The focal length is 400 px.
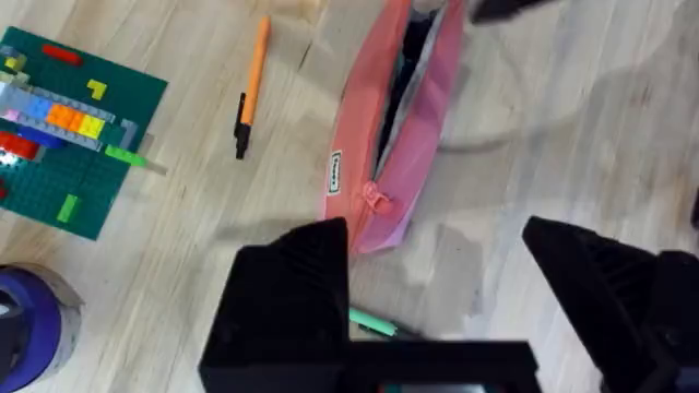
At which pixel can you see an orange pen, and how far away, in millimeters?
[251,81], 379 millimeters

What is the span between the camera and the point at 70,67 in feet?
1.232

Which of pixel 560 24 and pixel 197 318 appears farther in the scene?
pixel 560 24

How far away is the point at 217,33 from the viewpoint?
0.392 meters

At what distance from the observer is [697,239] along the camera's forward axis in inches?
15.17

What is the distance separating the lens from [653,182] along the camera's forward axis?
39.2 cm

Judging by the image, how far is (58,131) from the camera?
314 millimetres

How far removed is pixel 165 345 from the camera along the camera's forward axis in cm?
34.6

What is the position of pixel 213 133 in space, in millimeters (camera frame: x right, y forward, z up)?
(-126, 377, 63)

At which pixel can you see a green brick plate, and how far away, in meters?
(104, 186), 0.361 meters

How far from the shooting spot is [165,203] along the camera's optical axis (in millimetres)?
364

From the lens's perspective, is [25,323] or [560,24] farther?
[560,24]

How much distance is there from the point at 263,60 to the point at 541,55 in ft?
0.920

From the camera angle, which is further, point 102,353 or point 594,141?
point 594,141

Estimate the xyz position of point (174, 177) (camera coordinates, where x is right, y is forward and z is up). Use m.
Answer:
(-0.160, 0.369, 0.021)

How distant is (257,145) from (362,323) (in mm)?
190

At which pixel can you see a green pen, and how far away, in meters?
[376, 321], 0.350 meters

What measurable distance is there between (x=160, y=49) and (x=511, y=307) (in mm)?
414

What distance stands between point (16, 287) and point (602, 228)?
1.651 feet

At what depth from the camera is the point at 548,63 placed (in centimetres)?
40.5
